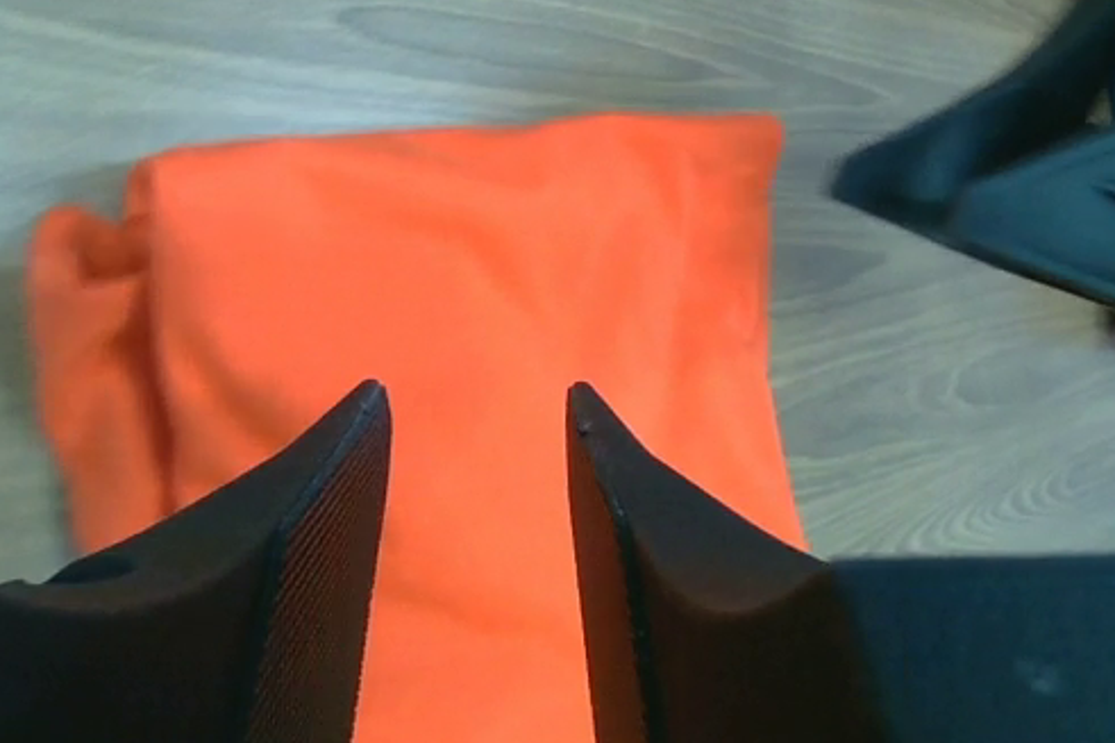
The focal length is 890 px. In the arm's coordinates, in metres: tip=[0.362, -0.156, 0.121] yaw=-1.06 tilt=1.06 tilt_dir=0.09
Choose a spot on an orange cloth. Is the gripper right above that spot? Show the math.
Orange cloth: pixel (475, 269)
Where the gripper would land: (279, 380)
Offset right in the image ≈ 0.056 m
Offset up in the image ≈ 0.029 m
Image right, in the arm's axes = (cos(yaw), sin(yaw)) = (cos(-1.06), sin(-1.06)) = (0.489, -0.872)
Image up, in the arm's axes = (-sin(yaw), cos(yaw)) = (0.872, 0.489)
Move = offset right * image right + offset up * image up = 0.056 * (0.489, -0.872) + 0.029 * (0.872, 0.489) = (0.053, -0.035) m
New position = tip + move = (0.362, -0.156) + (0.053, -0.035) = (0.415, -0.191) m
Distance to move = sqrt(0.053^2 + (-0.035)^2) = 0.064 m
Lined up (within 0.02 m)? 0.064 >= 0.02, so no
